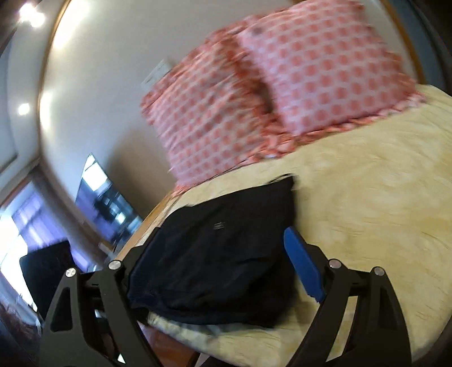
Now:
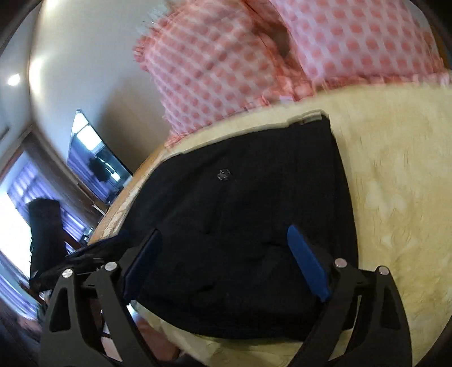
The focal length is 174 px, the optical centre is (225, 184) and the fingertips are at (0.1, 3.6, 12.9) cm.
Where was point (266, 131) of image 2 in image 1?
[251, 188]
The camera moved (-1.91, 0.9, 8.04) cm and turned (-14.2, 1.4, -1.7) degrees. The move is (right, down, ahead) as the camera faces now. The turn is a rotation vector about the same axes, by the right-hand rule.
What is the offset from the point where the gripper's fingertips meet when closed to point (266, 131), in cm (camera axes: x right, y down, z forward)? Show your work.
Match in image 1: (251, 188)
Lens distortion: too large to triangulate
Depth ~ 22.5 cm
Right of the camera ~ 5.6 cm
Down from the camera ~ -7.3 cm
From the fingertips = (right, down, depth) - fingertips = (5.6, -7.3, 22.5) - (0.1, 3.6, 12.9) = (5.5, -10.9, 9.6) cm
Would the fingertips close on that exact spot? no
